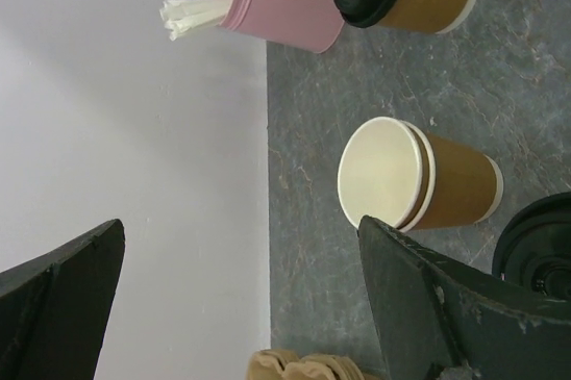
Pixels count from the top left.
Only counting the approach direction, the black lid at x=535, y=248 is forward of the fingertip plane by 1.5 cm.
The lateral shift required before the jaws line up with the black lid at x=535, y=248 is 13.9 cm to the right.
